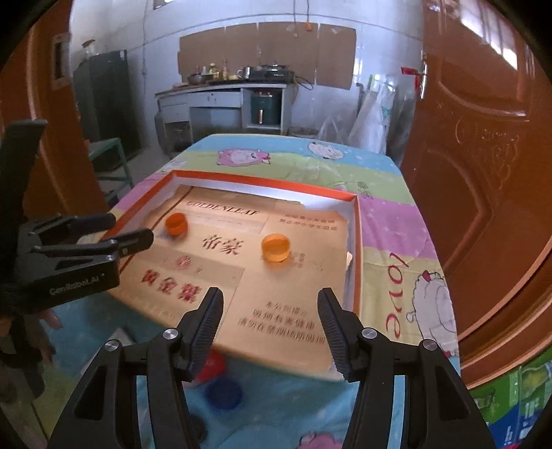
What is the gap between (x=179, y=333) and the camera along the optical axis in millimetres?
73

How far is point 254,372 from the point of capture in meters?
0.145

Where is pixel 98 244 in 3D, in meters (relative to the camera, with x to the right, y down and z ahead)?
(-0.119, 0.005, 0.111)

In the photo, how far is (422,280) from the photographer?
0.210m

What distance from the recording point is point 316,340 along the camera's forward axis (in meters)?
0.166

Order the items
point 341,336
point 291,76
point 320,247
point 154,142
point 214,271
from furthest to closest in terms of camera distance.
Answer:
point 154,142 > point 291,76 > point 320,247 > point 214,271 > point 341,336

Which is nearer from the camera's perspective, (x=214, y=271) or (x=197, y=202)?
(x=214, y=271)

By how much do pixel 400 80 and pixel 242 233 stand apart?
2.105m

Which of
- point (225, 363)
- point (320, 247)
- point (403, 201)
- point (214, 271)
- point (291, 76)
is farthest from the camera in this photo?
point (291, 76)

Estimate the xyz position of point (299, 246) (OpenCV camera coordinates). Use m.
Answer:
(0.031, 0.011, 0.238)

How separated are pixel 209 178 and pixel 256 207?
9.5 cm

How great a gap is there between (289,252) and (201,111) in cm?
195.3

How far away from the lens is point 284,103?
138.2 cm

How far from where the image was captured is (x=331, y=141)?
3.775 ft

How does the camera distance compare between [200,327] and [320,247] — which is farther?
[320,247]

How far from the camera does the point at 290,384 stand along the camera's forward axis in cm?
13.8

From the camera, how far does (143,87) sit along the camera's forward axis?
1.792m

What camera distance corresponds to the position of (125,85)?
1.610 metres

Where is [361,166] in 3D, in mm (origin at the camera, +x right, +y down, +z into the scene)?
(197, -155, 425)

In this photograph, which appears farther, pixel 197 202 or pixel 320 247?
pixel 197 202

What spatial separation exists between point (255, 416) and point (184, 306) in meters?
0.121

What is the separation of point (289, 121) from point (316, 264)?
1.806m

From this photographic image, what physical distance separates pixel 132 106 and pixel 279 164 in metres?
2.756
